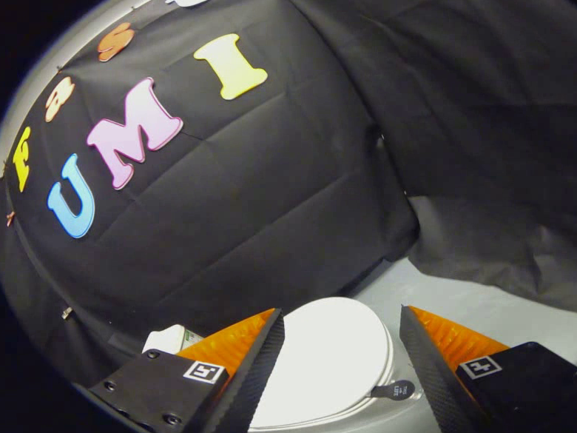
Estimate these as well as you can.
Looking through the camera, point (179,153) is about 27.9 inches away.
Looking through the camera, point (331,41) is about 21.6 inches away.
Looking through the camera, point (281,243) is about 34.6 inches away.
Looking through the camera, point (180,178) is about 29.1 inches away.
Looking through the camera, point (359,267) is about 39.1 inches away.
